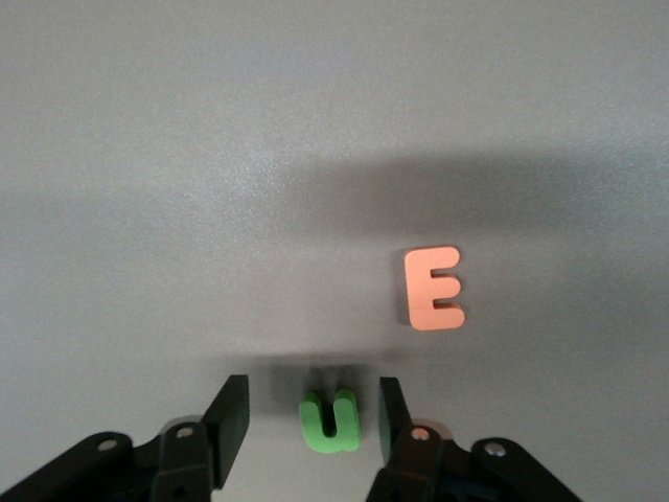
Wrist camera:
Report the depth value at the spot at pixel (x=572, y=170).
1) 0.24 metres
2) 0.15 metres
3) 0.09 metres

2) 0.15 metres

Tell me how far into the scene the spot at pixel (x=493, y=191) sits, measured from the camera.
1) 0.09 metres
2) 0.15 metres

2) 0.15 metres

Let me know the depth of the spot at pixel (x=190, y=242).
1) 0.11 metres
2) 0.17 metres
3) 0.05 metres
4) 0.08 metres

2) 0.17 metres

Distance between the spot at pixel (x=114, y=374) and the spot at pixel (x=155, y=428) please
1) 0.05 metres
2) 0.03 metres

2) 0.03 metres

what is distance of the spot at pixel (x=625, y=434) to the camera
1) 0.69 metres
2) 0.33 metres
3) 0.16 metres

3) 0.16 metres

